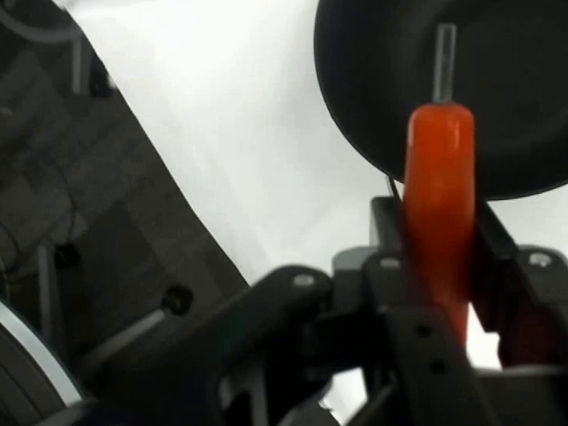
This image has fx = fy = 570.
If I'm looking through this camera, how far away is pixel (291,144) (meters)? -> 0.428 meters
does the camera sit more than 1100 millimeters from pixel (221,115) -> no
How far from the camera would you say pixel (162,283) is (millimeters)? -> 1529 millimeters
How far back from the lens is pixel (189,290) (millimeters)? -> 1490 millimeters
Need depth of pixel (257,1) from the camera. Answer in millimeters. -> 429 millimeters
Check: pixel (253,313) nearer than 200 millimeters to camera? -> yes
